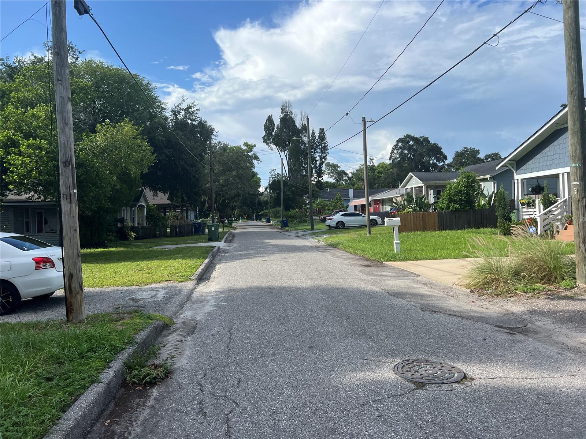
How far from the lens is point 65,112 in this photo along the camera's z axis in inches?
263

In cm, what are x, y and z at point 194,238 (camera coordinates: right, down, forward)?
(-727, 139, 3194)

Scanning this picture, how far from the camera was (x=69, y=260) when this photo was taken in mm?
6547

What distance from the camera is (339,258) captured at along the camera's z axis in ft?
52.8

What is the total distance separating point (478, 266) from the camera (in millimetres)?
9570

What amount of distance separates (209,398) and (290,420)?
930 mm

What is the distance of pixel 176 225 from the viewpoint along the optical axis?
118 ft

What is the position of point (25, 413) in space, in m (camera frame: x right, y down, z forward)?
(-2.17, 1.58, 3.51)

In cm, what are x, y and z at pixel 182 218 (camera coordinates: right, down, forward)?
(-1009, -12, 3959)

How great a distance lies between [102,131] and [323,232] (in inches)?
670

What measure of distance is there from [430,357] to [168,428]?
3005mm

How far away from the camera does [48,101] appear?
19.6 metres

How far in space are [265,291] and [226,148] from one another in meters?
53.2

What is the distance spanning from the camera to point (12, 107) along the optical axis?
17141 millimetres

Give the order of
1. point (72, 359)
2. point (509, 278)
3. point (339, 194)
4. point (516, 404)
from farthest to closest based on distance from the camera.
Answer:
point (339, 194), point (509, 278), point (72, 359), point (516, 404)

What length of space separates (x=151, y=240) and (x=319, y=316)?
2547cm

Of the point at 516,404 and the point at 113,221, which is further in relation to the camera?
the point at 113,221

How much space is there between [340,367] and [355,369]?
18 centimetres

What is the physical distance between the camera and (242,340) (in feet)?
19.6

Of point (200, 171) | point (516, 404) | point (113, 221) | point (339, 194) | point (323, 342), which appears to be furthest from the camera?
point (339, 194)

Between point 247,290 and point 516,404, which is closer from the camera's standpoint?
point 516,404

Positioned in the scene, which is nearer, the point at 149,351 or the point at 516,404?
the point at 516,404

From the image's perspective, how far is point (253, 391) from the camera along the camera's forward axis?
4.25 metres
